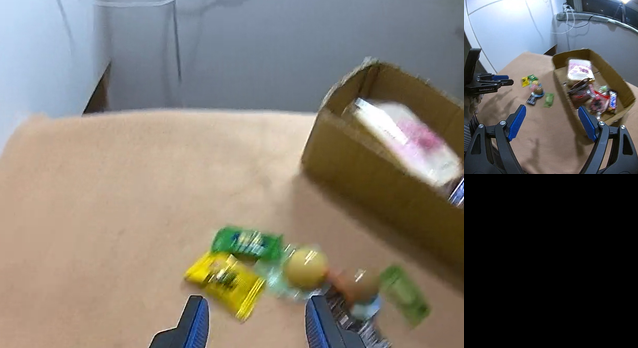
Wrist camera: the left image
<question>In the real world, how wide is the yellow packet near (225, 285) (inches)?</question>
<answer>1.1 in.</answer>
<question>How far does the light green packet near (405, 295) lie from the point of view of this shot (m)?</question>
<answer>0.206 m.</answer>
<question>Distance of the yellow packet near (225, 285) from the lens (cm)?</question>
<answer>18.9 cm.</answer>
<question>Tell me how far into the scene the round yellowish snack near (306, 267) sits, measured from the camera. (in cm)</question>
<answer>19.4 cm.</answer>
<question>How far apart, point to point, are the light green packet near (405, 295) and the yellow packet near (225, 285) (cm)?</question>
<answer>12.7 cm.</answer>
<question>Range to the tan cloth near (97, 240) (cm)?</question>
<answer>19.8 cm.</answer>
